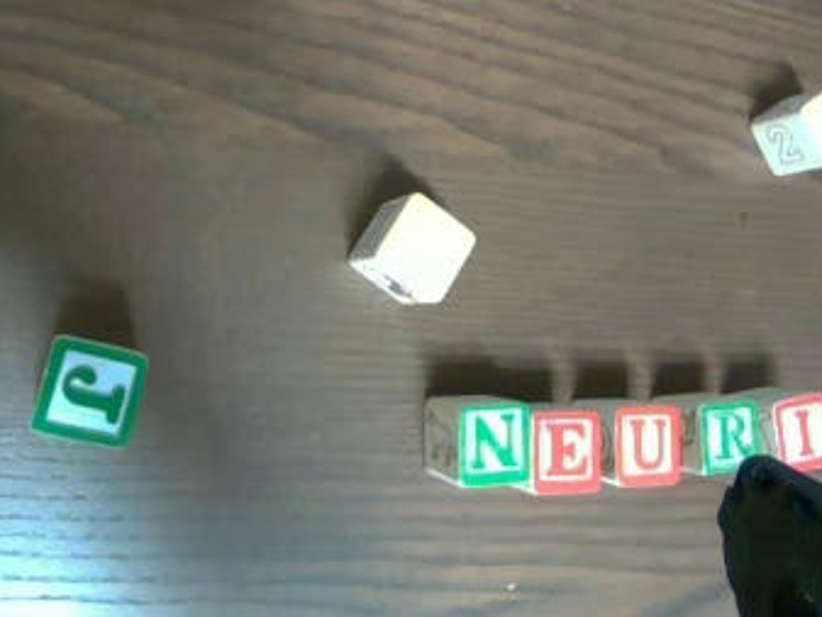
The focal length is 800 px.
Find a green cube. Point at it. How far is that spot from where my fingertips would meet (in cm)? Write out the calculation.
Where the fingertips would meet: at (321, 503), depth ≈ 9.5 cm
Green cube: at (93, 379), depth ≈ 24.8 cm
Forward = object depth - fingertip depth = 24.8 - 9.5 = 15.3 cm
Right of the fingertips ≈ -7.3 cm
Down from the fingertips ≈ 1.5 cm
Distance = √(forward² + right² + down²) = √(15.3² + (-7.3)² + 1.5²) = 17.0 cm
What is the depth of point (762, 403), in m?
0.325
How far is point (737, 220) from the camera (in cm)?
37.4
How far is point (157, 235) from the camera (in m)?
0.289
